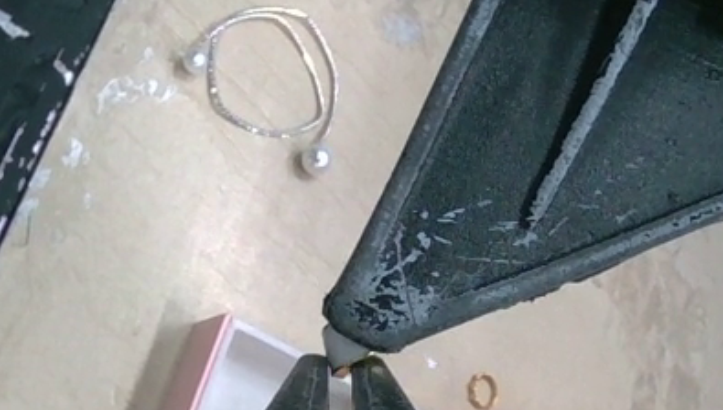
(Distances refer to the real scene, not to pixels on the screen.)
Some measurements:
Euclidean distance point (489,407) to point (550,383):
0.058 m
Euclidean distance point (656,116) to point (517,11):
0.028 m
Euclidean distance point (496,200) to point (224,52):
0.287 m
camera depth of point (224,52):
0.393 m
